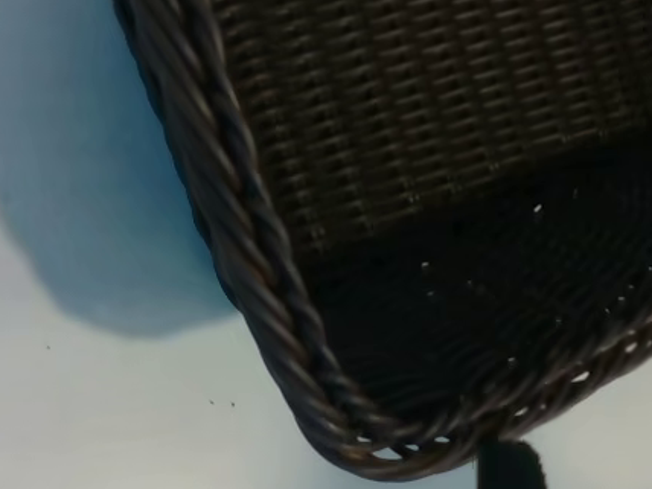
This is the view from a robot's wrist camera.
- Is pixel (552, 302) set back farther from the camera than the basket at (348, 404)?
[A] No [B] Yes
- B
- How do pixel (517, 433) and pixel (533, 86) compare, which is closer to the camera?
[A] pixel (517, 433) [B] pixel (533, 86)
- A
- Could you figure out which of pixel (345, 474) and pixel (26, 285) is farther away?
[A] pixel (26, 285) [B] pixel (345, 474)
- B
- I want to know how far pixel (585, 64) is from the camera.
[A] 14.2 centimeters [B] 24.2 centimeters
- B
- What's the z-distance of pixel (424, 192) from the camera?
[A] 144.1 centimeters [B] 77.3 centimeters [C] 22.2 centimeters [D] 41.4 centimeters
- C
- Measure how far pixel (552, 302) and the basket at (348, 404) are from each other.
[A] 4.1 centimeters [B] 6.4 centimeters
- B
